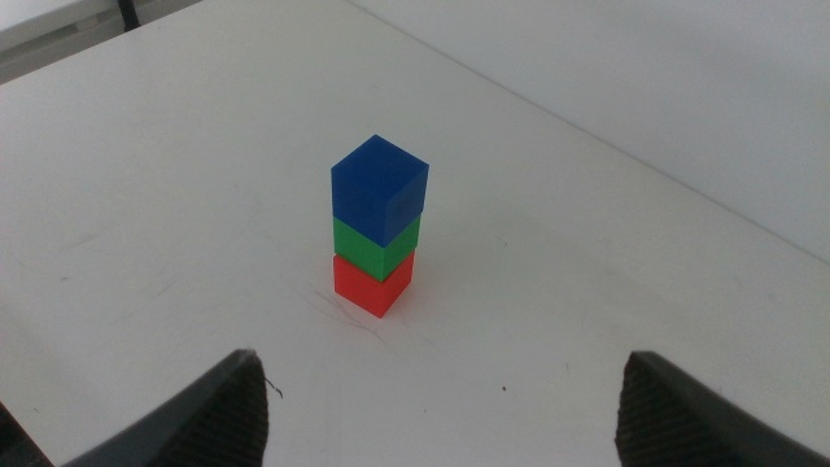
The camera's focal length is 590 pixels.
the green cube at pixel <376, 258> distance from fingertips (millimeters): 337
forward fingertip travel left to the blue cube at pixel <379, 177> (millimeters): 300
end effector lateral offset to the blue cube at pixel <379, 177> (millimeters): left: 33
